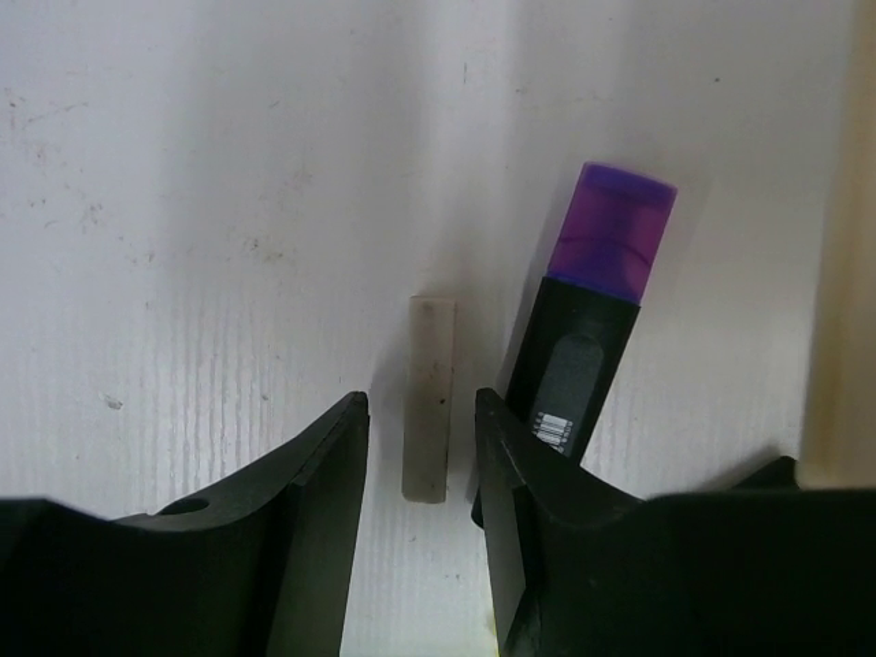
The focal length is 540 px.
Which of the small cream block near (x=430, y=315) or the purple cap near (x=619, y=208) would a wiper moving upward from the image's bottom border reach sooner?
The small cream block

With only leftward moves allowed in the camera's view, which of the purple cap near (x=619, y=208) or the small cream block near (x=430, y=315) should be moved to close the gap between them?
The purple cap

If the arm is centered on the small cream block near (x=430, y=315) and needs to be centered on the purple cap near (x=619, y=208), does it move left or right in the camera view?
Right

